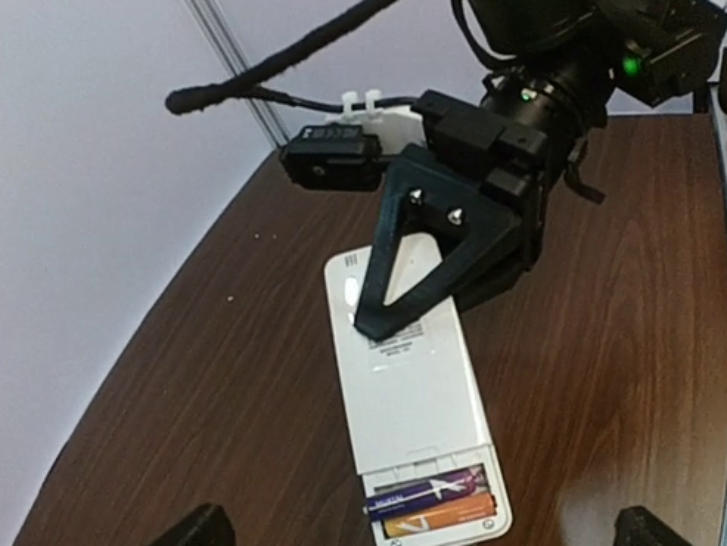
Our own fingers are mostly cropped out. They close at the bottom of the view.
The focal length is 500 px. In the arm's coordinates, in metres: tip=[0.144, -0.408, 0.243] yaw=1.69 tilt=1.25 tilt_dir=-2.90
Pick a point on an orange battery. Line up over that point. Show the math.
Orange battery: at (478, 506)
Going straight down, the gripper lands: below the picture
Offset right in the picture ≈ -0.008 m
Offset up in the picture ≈ 0.035 m
Picture right, in the arm's axes = (cos(yaw), sin(yaw)) = (cos(1.69), sin(1.69)) = (-0.119, 0.993)
Picture up, in the arm's axes = (-sin(yaw), cos(yaw)) = (-0.993, -0.119)
Move = offset right * picture right + offset up * picture up = -0.008 * (-0.119, 0.993) + 0.035 * (-0.993, -0.119) = (-0.034, -0.012) m
New position = tip + move = (0.144, -0.408) + (-0.034, -0.012) = (0.110, -0.420) m
Distance to move = sqrt((-0.034)^2 + (-0.012)^2) = 0.036 m
Lined up to begin with (within 0.02 m)? 0.036 >= 0.02, so no
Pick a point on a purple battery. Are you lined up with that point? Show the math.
Purple battery: at (431, 492)
Going straight down, the gripper lands: below the picture
Offset right in the picture ≈ -0.024 m
Offset up in the picture ≈ 0.041 m
Picture right, in the arm's axes = (cos(yaw), sin(yaw)) = (cos(1.69), sin(1.69)) = (-0.119, 0.993)
Picture up, in the arm's axes = (-sin(yaw), cos(yaw)) = (-0.993, -0.119)
Move = offset right * picture right + offset up * picture up = -0.024 * (-0.119, 0.993) + 0.041 * (-0.993, -0.119) = (-0.038, -0.029) m
New position = tip + move = (0.144, -0.408) + (-0.038, -0.029) = (0.106, -0.437) m
Distance to move = sqrt((-0.038)^2 + (-0.029)^2) = 0.048 m
Lined up (within 0.02 m)? 0.048 >= 0.02, so no
